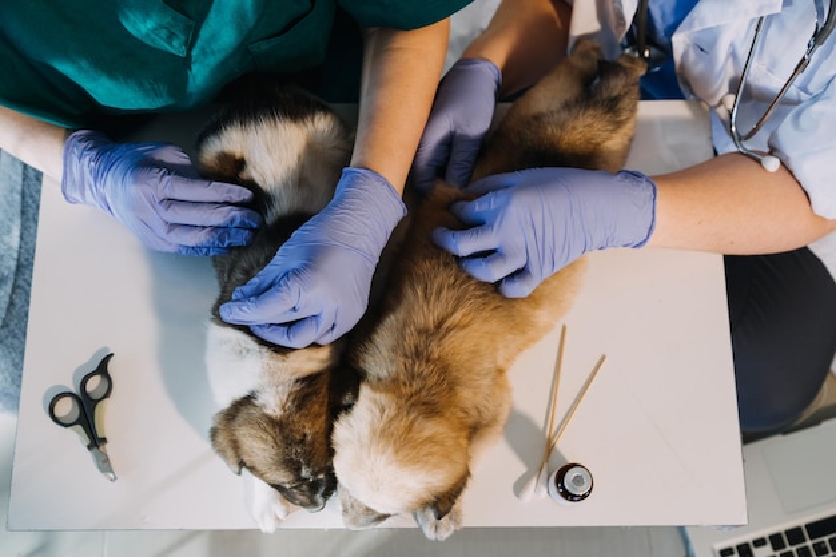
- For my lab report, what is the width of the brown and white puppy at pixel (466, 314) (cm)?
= 12.6
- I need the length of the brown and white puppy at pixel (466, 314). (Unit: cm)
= 44.1
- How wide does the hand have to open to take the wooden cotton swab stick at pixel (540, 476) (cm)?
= 0.5
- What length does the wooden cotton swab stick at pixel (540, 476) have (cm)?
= 14.6
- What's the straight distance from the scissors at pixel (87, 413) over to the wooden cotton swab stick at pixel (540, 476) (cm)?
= 38.1
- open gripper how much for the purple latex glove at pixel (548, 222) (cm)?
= 8.8
